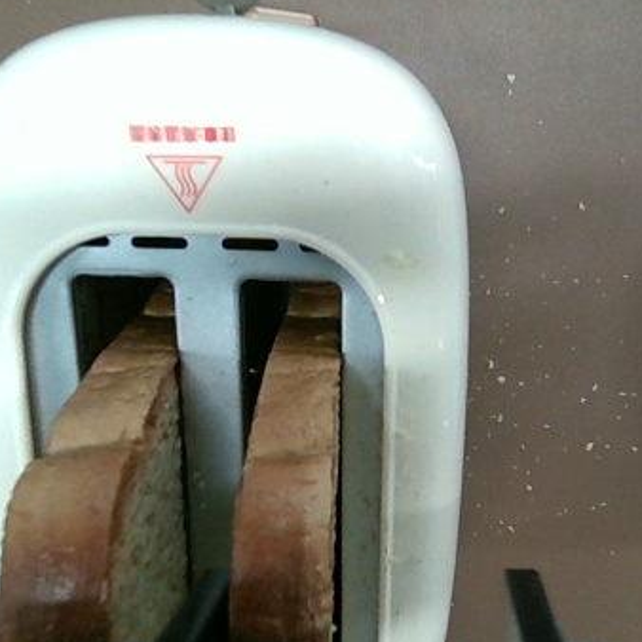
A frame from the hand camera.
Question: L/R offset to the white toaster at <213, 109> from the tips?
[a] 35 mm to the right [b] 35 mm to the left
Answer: [b] 35 mm to the left

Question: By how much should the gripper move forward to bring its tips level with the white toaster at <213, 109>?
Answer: 11 mm

